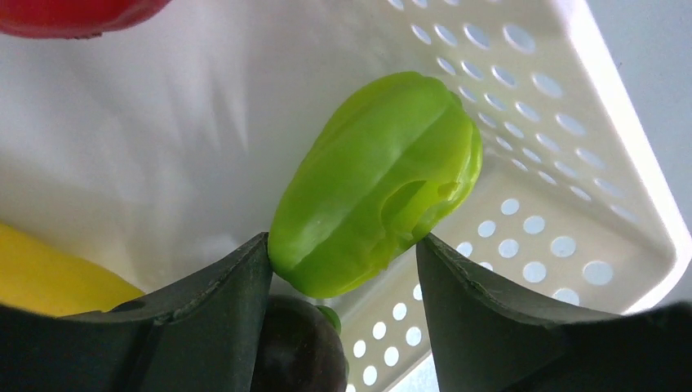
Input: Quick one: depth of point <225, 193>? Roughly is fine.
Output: Point <225, 193> sits about 15 centimetres away.
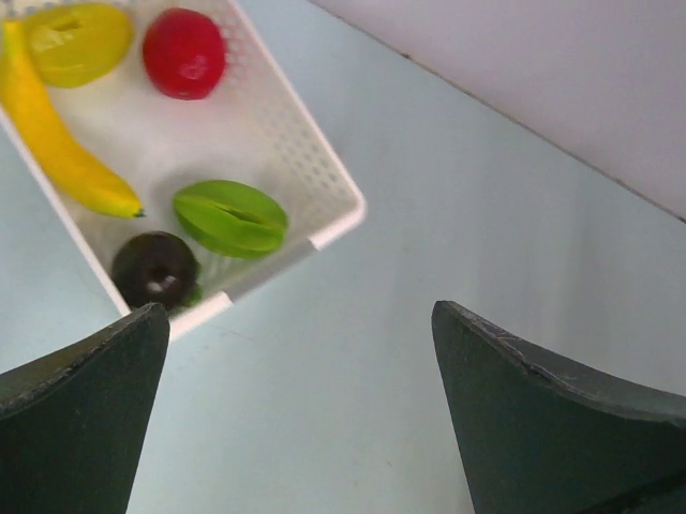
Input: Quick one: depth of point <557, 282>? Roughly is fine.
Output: Point <557, 282> sits about 59 centimetres away.
